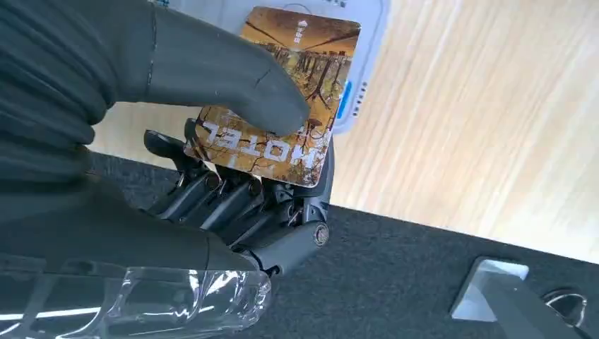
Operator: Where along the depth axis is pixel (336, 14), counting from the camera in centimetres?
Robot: 16.1
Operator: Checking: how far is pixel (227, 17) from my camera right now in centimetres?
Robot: 16.2
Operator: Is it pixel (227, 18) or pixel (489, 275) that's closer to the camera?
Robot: pixel (227, 18)
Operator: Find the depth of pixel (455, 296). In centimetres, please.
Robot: 129.6
